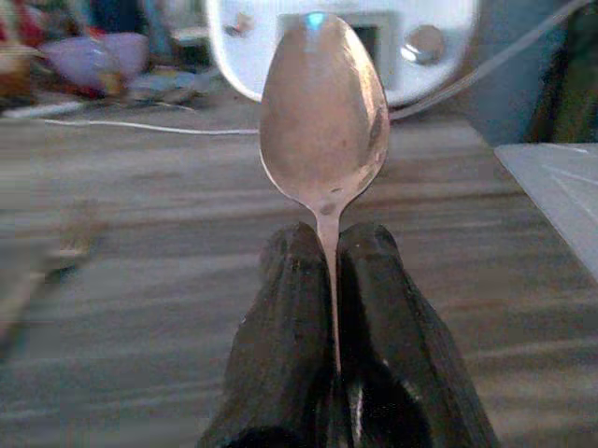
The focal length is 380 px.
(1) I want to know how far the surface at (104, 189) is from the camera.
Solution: About 28.9 cm from the camera.
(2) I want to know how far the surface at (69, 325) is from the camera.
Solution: About 17.7 cm from the camera.
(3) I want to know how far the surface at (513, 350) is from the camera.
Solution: About 15.7 cm from the camera.
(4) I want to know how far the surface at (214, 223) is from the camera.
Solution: About 24.3 cm from the camera.
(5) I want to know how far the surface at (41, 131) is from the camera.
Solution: About 41.4 cm from the camera.
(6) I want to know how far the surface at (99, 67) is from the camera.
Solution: About 49.1 cm from the camera.
